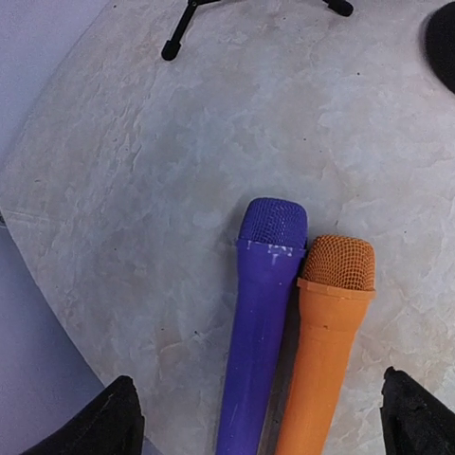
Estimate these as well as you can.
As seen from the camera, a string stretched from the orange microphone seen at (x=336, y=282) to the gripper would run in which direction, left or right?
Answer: Left.
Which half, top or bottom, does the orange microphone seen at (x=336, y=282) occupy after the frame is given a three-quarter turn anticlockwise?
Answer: Bottom.
